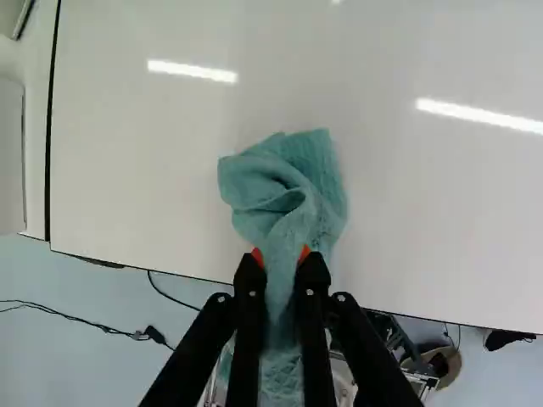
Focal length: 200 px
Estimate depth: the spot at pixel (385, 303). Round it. 9 in
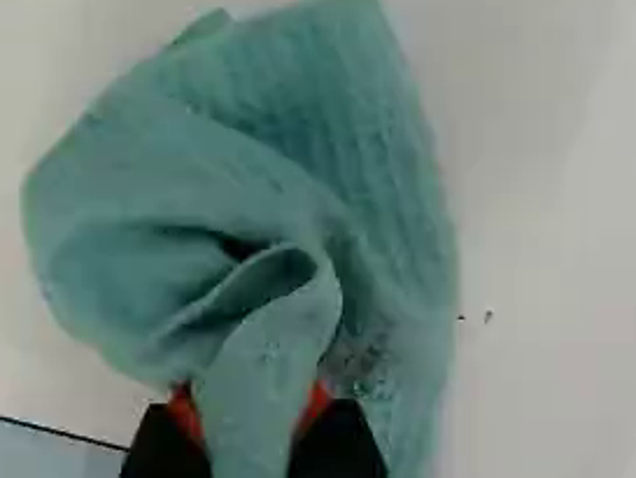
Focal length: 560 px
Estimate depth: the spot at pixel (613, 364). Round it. 8 in
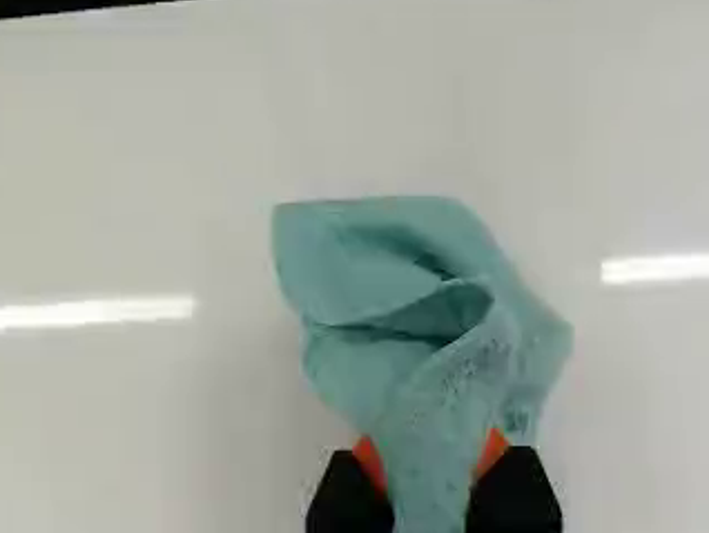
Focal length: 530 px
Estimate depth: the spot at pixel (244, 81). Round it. 14 in
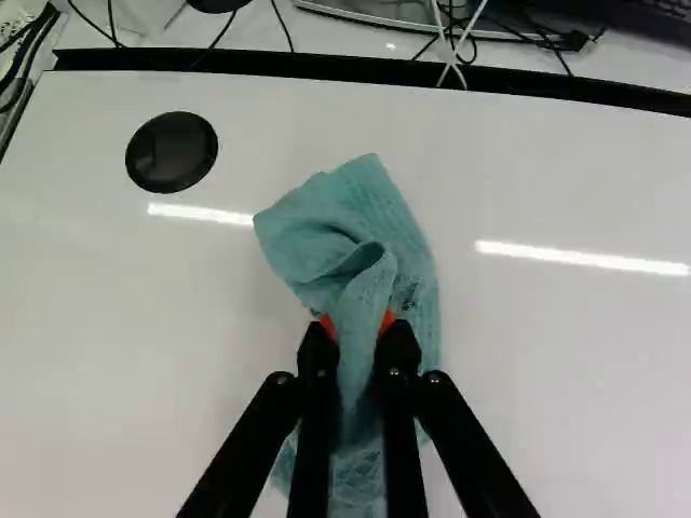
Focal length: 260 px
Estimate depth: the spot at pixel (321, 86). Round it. 10 in
